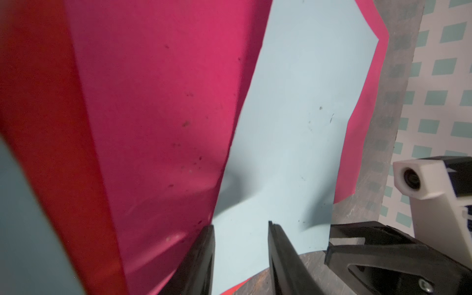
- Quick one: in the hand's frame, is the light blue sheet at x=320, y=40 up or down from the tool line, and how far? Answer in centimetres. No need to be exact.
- 10 centimetres up
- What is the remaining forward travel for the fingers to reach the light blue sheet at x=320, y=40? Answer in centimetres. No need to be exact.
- 7 centimetres
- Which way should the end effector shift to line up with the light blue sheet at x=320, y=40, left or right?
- right
